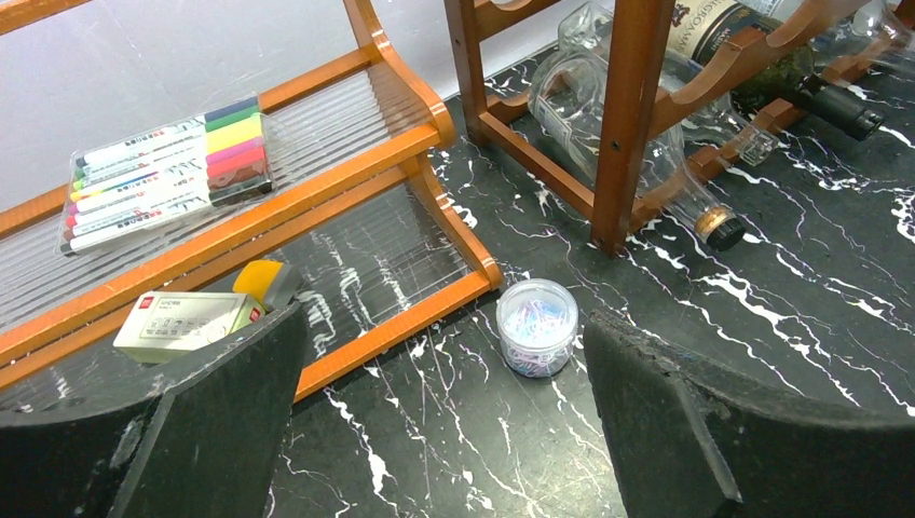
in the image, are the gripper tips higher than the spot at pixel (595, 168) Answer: no
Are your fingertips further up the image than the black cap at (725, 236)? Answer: no
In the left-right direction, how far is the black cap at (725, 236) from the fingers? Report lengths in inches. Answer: right: 8.4
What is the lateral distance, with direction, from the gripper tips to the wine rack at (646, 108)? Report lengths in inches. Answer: right: 5.0
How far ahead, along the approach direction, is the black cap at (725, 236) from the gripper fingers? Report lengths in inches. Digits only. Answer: 6.3
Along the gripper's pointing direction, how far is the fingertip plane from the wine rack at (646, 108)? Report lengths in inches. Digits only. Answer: 7.2
